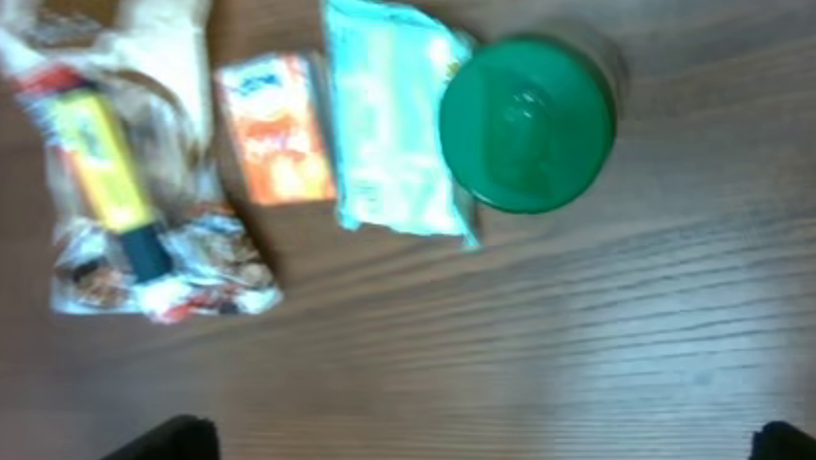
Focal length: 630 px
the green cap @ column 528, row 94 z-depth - 22.6 cm
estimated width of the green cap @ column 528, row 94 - 6.5 cm
